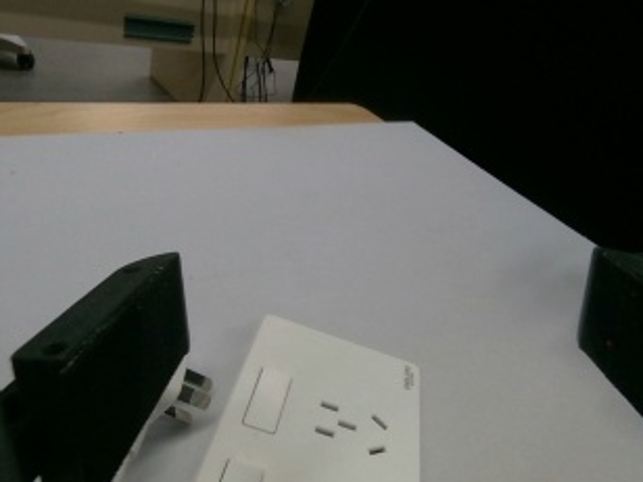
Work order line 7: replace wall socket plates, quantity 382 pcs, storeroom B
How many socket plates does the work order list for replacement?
382 pcs
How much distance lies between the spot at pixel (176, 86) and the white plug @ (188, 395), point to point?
177.6 centimetres
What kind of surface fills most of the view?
A pale grey-white tabletop or sheet
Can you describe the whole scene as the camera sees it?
Two dark gripper jaws reach in from the left and right over a pale, flat surface, with a white socket plate between them near the bottom and a white plug with metal prongs partly hidden by the left jaw. Behind the surface are a light wooden edge, some hanging cables and a beige furnishing. A large black area fills the upper right.
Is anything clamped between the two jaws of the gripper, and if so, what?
No, nothing is clamped between them
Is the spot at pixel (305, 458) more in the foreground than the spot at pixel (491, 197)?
yep
